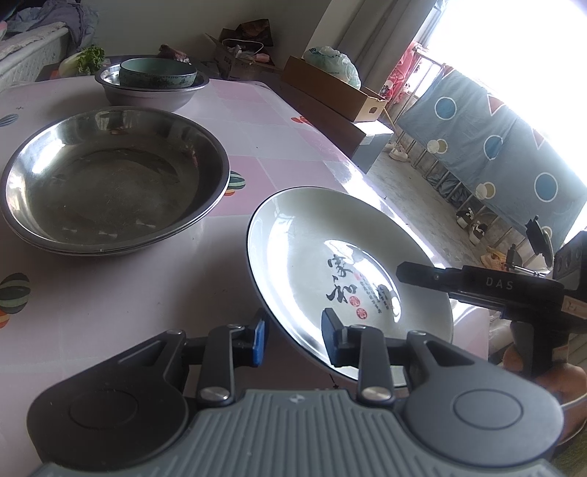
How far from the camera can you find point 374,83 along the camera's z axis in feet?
4.145

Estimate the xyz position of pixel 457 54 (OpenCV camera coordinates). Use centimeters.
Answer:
(140.3, -170.6, 161.7)

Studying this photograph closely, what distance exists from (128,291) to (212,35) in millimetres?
1962

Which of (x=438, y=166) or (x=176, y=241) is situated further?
(x=438, y=166)

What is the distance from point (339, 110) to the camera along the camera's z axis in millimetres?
913

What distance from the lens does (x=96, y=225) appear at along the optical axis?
0.519 feet

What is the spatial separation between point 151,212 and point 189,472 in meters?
0.192

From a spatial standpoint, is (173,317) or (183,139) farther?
(183,139)

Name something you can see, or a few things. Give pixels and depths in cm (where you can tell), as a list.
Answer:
- pink checked desk (147,305): 14.4 cm
- green patterned ceramic bowl (158,73)
- wide shallow stainless steel basin (110,176): 19.2 cm
- smaller steel bowl (147,92): 23.6 cm

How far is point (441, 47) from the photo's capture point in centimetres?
170.4

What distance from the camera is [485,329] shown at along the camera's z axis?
0.920 ft

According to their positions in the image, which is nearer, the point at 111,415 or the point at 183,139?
the point at 111,415

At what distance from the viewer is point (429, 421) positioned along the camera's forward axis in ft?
0.151

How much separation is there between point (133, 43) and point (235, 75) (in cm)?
74.9

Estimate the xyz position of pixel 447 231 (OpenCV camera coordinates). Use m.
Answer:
(1.042, -0.124, 1.683)

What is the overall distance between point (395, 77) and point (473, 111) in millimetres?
822

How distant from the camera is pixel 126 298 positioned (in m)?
0.140

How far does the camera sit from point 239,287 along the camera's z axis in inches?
7.16
